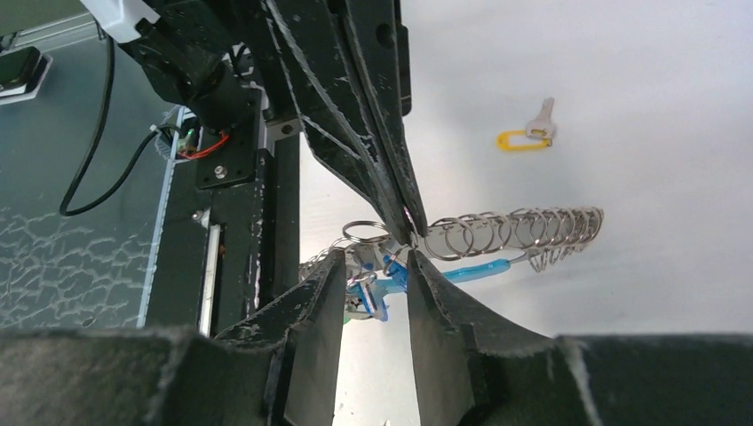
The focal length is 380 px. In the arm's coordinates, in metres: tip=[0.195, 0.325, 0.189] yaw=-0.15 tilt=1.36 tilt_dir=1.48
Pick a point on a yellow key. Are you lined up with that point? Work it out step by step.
Yellow key: pixel (524, 137)
Where the gripper would land, going straight down: (388, 274)
Error right in the image: about 0.100 m
Error up in the image: about 0.179 m
Image right, in the arm's axes = (cos(yaw), sin(yaw)) = (cos(-0.15), sin(-0.15)) = (0.989, -0.149)
Image up, in the arm's axes = (-sin(yaw), cos(yaw)) = (0.149, 0.989)
Move = error right * image right + error up * image up = 0.100 * (0.989, -0.149) + 0.179 * (0.149, 0.989) = (0.126, 0.162) m
New position = tip + move = (0.195, 0.325) + (0.126, 0.162) = (0.321, 0.487) m
Distance to move = sqrt(0.126^2 + 0.162^2) = 0.205 m
Lined up (within 0.02 m)? 0.205 >= 0.02, so no
